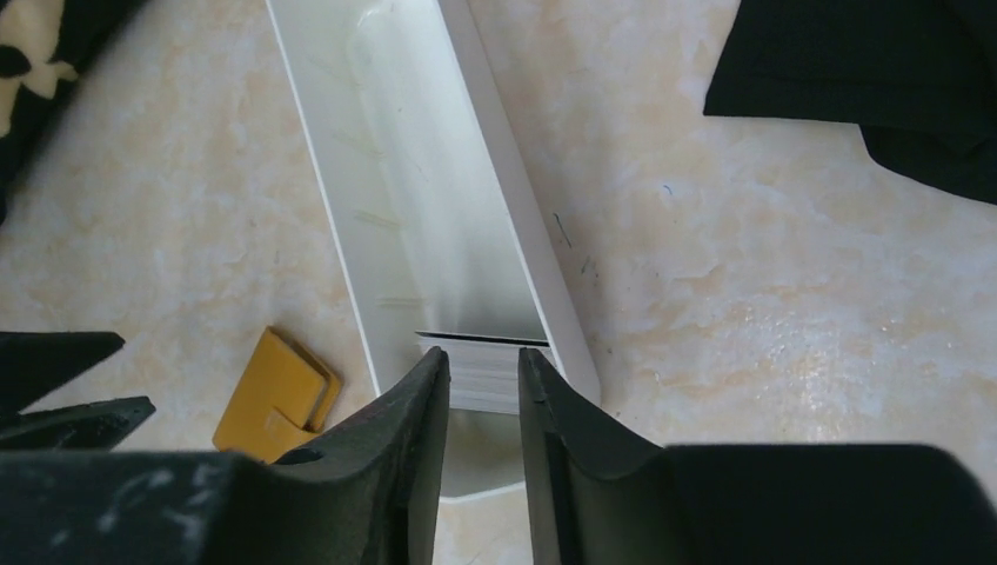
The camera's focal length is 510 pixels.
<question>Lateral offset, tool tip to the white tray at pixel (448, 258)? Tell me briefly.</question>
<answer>Just about 0.030 m to the left.</answer>
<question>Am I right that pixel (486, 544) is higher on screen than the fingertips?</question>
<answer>No.</answer>
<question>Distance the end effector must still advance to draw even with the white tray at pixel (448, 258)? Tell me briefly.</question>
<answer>0.156 m ahead.</answer>
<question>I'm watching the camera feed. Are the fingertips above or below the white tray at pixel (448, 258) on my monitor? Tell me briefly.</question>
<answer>In the photo, the fingertips are below the white tray at pixel (448, 258).</answer>
